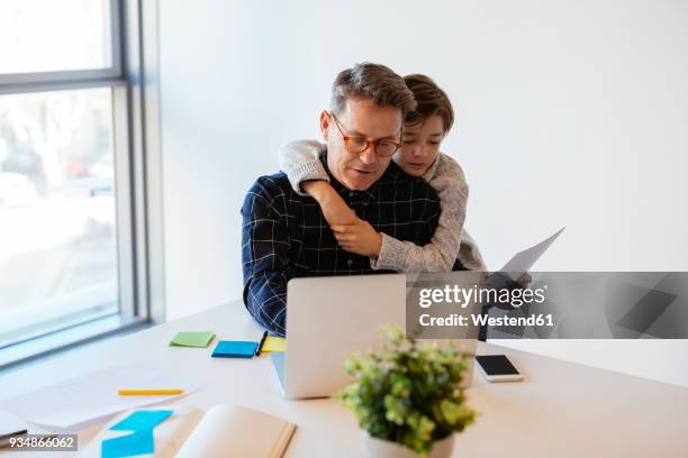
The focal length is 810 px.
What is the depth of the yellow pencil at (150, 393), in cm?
158.9
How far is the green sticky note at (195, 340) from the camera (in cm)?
185.9
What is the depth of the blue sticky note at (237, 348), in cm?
179.0
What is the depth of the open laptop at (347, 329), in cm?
153.4
